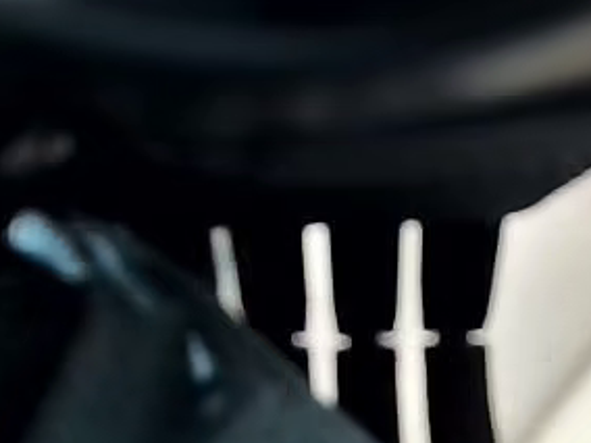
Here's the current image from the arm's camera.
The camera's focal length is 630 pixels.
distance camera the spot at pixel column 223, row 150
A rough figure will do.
7 cm
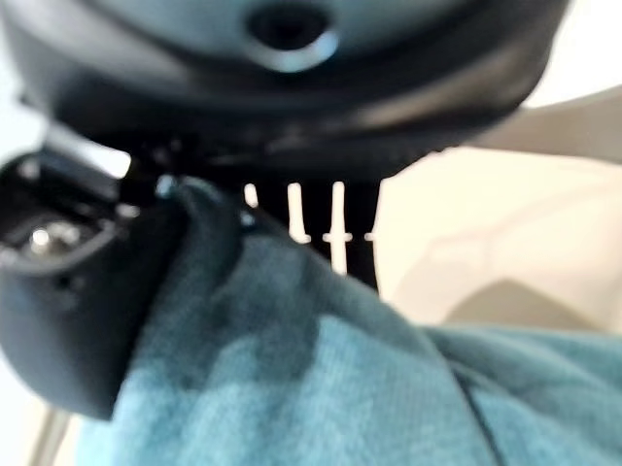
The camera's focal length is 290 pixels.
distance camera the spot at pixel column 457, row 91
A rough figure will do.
5 cm
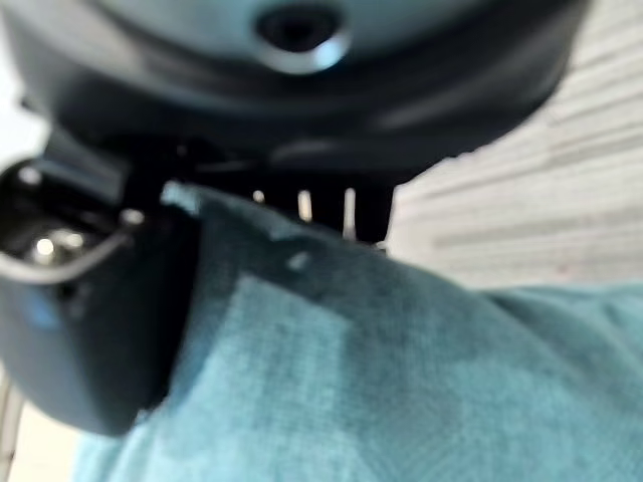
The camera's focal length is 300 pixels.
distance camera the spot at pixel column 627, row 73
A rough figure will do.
48 cm
